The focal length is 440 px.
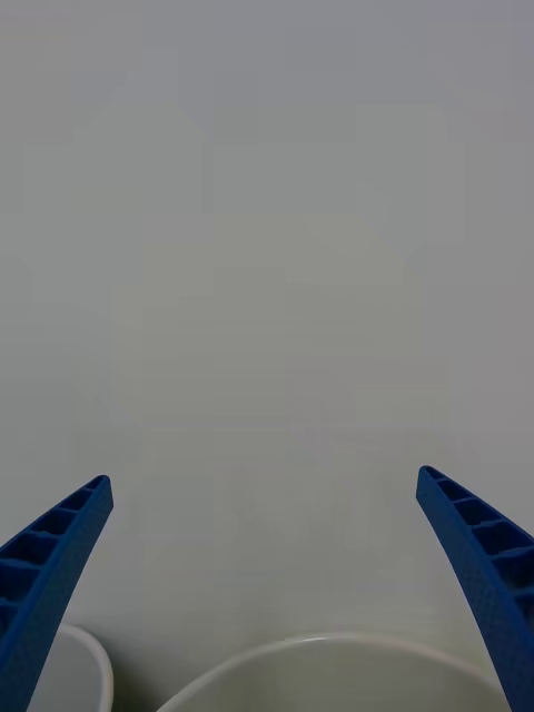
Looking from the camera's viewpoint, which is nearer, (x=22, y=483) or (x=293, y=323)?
(x=293, y=323)

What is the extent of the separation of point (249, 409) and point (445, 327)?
107 millimetres

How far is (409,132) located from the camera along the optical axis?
0.686ft

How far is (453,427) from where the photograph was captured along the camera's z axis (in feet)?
0.704

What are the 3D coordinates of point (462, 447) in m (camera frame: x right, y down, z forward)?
(0.097, 0.045, 0.215)

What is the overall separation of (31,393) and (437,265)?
24.7 centimetres

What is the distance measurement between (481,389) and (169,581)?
0.675 ft

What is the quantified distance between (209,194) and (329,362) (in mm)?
110

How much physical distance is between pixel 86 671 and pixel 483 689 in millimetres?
219

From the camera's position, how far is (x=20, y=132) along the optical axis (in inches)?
10.23

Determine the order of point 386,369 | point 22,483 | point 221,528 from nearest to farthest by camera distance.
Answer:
point 386,369
point 221,528
point 22,483

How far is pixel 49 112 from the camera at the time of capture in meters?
0.255

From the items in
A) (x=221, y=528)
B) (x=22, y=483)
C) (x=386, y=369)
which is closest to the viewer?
(x=386, y=369)

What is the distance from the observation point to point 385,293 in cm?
21.7

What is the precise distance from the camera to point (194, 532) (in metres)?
0.250

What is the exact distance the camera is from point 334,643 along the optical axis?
9.24 inches

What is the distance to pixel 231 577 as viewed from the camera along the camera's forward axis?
0.248m

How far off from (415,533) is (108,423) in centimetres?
18.2

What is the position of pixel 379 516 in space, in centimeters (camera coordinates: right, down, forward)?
(5.9, 8.2, 22.3)

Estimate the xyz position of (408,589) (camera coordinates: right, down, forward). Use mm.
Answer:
(74, 121, 225)

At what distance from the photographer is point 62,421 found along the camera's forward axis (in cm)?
26.9

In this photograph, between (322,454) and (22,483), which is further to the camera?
(22,483)

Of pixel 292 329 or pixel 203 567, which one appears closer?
pixel 292 329
